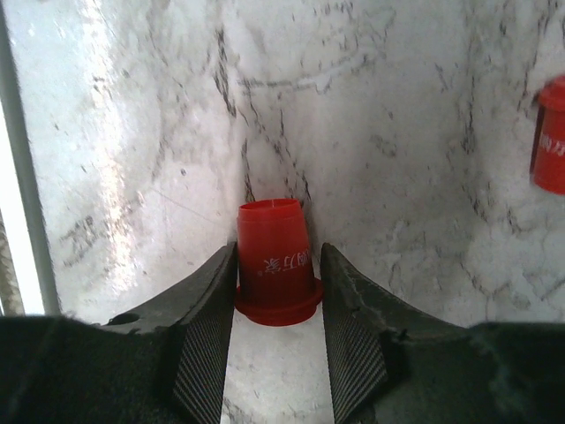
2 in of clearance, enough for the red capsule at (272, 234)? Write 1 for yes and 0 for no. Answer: 1
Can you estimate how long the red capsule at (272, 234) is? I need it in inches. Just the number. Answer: 1.9
